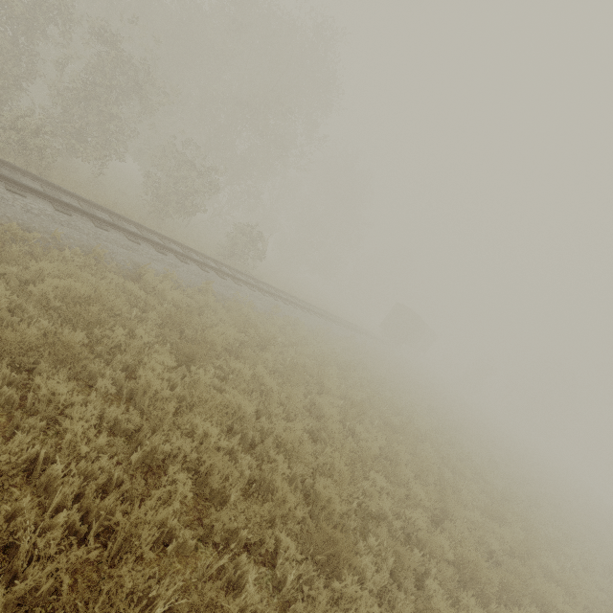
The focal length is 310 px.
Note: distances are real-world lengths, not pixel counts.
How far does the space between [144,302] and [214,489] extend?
5251mm

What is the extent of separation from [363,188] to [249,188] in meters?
23.4

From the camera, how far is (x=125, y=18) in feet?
72.5

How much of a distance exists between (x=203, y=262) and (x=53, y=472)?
1034 cm

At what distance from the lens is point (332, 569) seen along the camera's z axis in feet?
14.5

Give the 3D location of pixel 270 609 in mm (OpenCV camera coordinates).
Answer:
(-366, 3091, 3125)

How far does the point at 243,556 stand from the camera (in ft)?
11.6

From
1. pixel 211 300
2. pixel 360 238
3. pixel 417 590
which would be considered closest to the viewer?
pixel 417 590

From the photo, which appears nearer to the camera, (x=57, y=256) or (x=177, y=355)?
(x=177, y=355)

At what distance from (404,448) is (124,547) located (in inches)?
302

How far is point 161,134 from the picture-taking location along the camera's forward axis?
20781 mm

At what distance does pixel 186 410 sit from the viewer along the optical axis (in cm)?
513

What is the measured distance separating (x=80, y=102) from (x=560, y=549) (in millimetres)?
25351

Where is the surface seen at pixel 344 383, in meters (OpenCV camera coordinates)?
(1.55, 3.15, 12.53)

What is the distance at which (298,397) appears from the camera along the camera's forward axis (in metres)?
8.29

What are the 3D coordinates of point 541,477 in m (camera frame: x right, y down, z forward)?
(15.34, 11.16, 20.00)

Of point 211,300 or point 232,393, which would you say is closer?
point 232,393

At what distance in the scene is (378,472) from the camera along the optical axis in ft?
24.6

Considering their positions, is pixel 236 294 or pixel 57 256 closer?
pixel 57 256

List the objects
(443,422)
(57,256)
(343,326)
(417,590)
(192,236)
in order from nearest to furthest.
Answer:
1. (417,590)
2. (57,256)
3. (443,422)
4. (192,236)
5. (343,326)

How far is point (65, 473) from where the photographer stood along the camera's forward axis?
343cm
